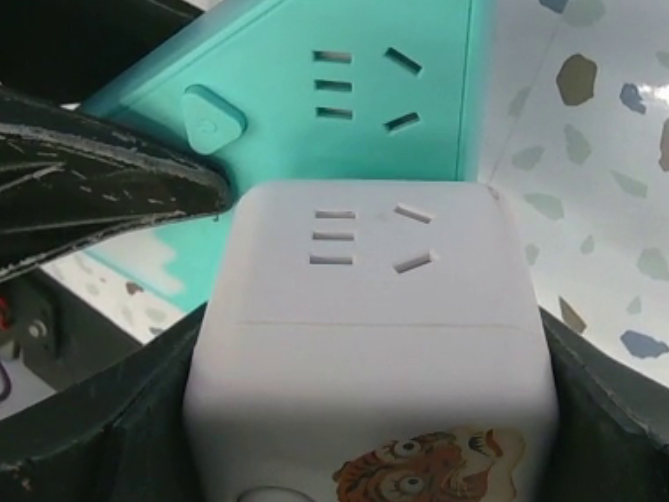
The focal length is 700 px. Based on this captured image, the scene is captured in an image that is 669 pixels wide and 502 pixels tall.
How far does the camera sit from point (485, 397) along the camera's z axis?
0.319ft

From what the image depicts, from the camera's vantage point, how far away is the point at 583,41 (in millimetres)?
235

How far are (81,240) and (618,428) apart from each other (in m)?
0.13

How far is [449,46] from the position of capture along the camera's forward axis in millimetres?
131

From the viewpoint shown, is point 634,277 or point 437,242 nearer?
point 437,242

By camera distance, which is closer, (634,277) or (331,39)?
(331,39)

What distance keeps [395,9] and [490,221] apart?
44 mm

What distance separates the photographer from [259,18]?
0.14 m

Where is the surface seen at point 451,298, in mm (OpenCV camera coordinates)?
(19, 8, 111)

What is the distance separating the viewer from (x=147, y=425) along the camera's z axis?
0.301 feet

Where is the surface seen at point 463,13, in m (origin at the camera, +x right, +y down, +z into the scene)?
(0.024, -0.044, 0.127)

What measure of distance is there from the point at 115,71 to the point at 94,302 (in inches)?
14.12

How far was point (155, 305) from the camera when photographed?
1.546 ft

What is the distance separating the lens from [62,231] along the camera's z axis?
0.549ft

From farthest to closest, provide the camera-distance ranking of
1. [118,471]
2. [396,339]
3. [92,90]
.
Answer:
[92,90]
[396,339]
[118,471]

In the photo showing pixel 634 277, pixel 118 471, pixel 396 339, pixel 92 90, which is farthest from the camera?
pixel 634 277

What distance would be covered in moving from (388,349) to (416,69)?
0.06m

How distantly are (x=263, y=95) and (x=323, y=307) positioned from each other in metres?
0.06

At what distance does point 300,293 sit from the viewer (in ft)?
0.37

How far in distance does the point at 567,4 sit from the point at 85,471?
217 mm

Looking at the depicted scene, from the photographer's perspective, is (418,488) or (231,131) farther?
(231,131)

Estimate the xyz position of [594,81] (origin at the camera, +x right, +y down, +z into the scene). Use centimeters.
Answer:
(9.2, -6.0, 23.9)

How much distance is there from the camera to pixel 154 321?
48.1cm
